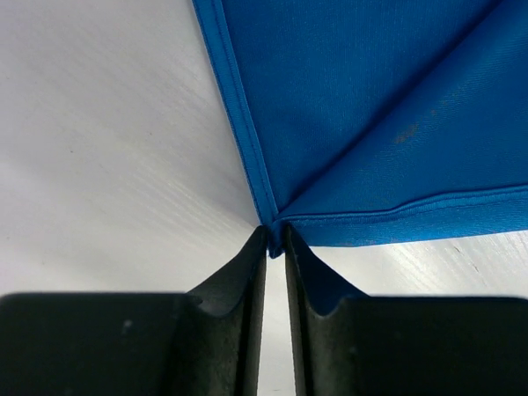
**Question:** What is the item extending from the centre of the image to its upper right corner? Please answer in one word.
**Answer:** Cloth

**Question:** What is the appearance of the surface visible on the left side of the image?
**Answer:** It is a plain, pale, whitish surface.

**Question:** By how much, and which way, is the napkin at 370,96 off to the side of the gripper (centimeters)?
**Answer:** Right 3.4 cm

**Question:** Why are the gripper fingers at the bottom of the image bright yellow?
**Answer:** The gripper fingers are not yellow; they are black.

**Question:** Would a 4 cm advance of the TCP along its approach vector fall short of the napkin at 370,96? (yes/no)
**Answer:** No

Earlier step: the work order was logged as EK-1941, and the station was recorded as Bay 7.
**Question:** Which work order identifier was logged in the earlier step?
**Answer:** Work order EK-1941

